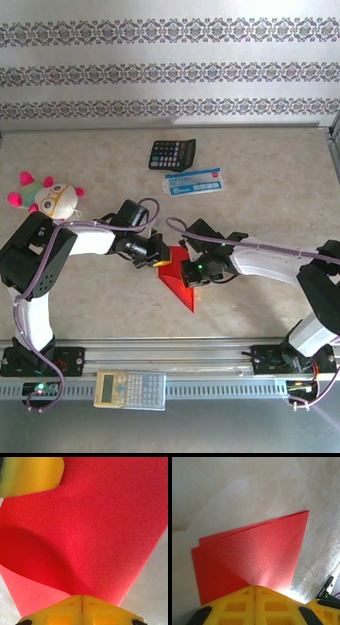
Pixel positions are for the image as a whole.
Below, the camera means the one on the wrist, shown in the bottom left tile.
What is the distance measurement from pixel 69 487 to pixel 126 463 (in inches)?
1.30

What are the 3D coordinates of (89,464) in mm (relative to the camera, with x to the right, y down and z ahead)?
(3, -41, 86)

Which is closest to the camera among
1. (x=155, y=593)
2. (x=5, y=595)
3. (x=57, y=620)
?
(x=57, y=620)

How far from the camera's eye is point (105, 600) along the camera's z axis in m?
0.099

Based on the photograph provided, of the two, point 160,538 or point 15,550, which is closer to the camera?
point 160,538

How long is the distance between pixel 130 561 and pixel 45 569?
5.6 cm

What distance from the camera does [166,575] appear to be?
0.086m

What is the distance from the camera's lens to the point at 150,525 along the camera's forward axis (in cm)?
8.3

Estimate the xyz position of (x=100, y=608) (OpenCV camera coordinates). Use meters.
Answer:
(0.008, 0.031, 0.073)

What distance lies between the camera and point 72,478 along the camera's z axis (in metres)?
0.090

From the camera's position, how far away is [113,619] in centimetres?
6.8

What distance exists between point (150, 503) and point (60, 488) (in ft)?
0.166

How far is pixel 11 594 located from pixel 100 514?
9.7 cm

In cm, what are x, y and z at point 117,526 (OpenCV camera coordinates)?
(1.8, -0.8, 8.8)

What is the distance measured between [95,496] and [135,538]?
0.032 m

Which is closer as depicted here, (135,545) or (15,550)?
(135,545)

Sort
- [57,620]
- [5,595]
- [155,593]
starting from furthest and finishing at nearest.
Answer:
[5,595], [155,593], [57,620]

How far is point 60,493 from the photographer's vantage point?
9.3 centimetres

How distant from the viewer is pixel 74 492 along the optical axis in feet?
0.299

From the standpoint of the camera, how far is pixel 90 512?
0.091 metres

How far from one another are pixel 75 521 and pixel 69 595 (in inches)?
1.98

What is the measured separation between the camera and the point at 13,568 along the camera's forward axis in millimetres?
113

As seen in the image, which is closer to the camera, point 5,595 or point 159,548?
point 159,548
